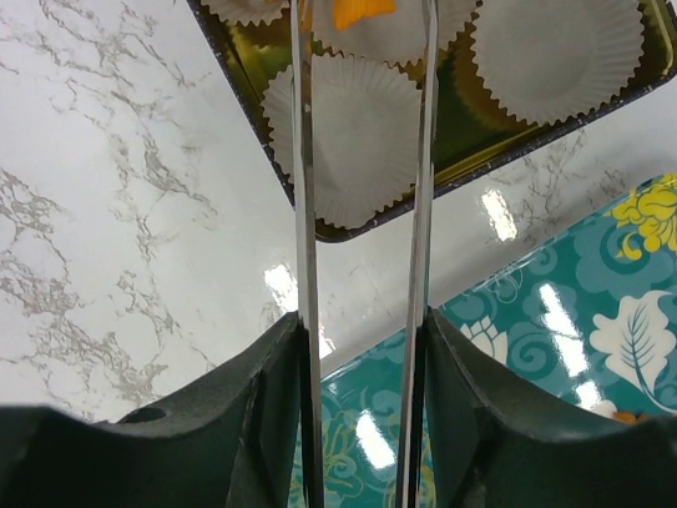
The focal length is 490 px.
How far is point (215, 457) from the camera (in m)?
0.060
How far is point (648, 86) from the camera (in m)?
0.197
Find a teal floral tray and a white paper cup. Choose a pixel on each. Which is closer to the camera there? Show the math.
Teal floral tray: pixel (652, 270), depth ~ 25.5 cm
White paper cup: pixel (557, 36), depth ~ 22.9 cm
Comparison: 22.9 < 25.5
Answer: white paper cup
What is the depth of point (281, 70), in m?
0.220
